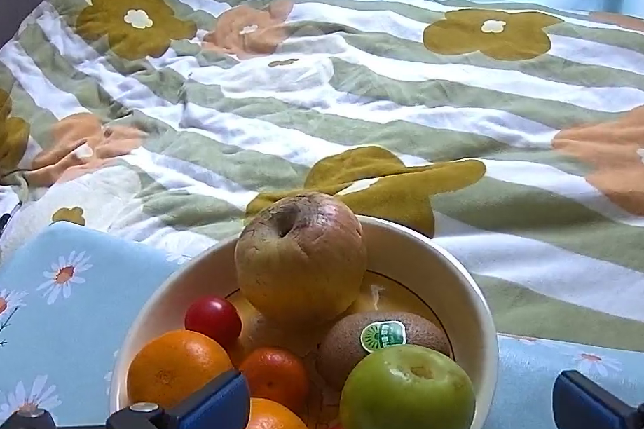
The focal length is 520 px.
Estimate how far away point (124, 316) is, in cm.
32.2
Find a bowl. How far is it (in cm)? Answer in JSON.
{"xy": [479, 305], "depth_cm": 25.3}
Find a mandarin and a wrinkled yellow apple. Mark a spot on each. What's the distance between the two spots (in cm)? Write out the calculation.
Mandarin: at (272, 378), depth ~ 23.7 cm
Wrinkled yellow apple: at (300, 258), depth ~ 25.0 cm
Gap across the image ~ 5.8 cm
Depth gap = 25.0 - 23.7 = 1.3 cm
Straight-line distance = sqrt(gap across the image**2 + depth gap**2) = sqrt(5.8**2 + 1.3**2) = 5.9 cm
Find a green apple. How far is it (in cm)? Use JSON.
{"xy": [406, 407], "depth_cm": 18.5}
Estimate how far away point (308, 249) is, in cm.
25.1
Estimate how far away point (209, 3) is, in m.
1.255
